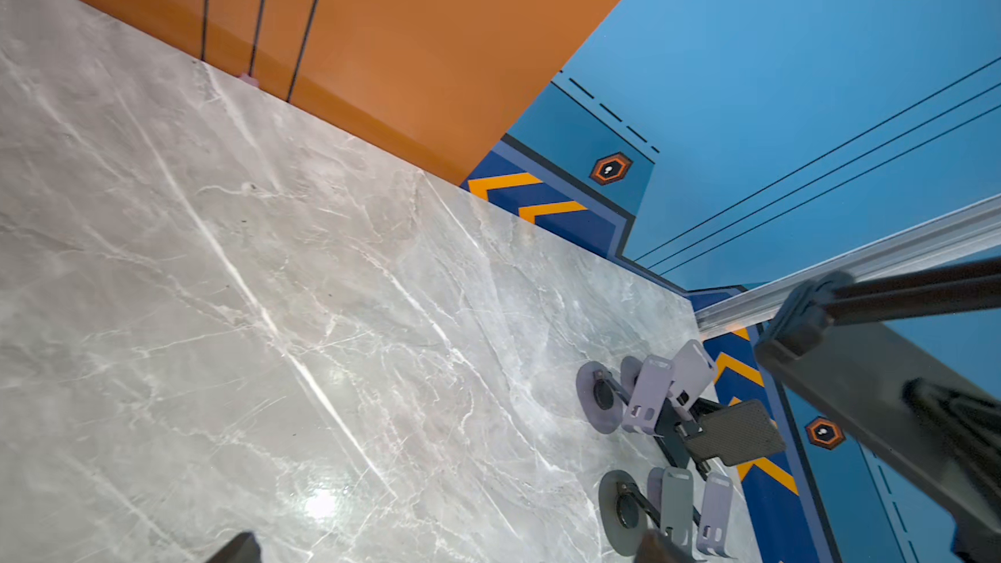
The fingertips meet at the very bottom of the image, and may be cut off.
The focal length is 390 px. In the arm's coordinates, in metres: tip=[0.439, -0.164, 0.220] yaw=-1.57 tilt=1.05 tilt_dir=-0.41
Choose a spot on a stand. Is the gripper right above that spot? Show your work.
Stand: at (866, 383)
Where the gripper would land: (269, 540)
Gap right in the image ≈ 0.216 m
Gap up in the image ≈ 0.066 m
Image right, in the arm's axes = (cos(yaw), sin(yaw)) = (cos(-1.57), sin(-1.57)) = (0.001, -1.000)
Image up, in the arm's axes = (-sin(yaw), cos(yaw)) = (1.000, 0.001)
Move = gap right · image right + gap up · image up = 0.216 · (0.001, -1.000) + 0.066 · (1.000, 0.001) = (0.066, -0.216) m
Goal = tip + move = (0.439, -0.164) + (0.066, -0.216) = (0.505, -0.380) m
Distance to move = √(0.066² + (-0.216)²) = 0.226 m
Lined up (within 0.02 m)? 0.226 ≥ 0.02, so no
